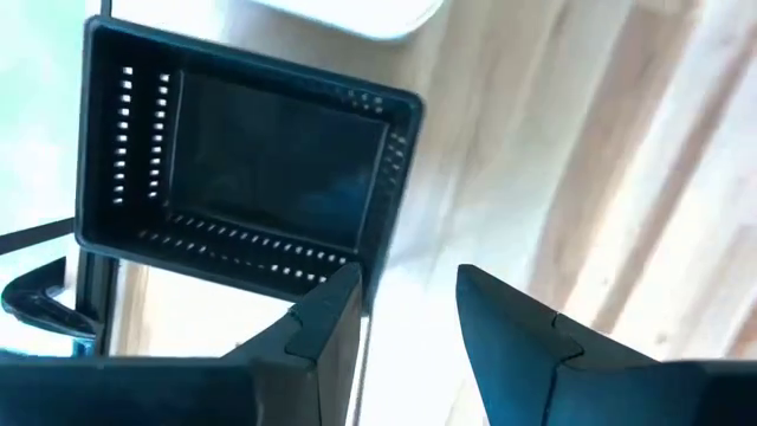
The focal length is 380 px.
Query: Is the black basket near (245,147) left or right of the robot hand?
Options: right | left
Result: left
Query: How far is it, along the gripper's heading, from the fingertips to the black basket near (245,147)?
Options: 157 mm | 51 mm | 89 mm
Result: 157 mm
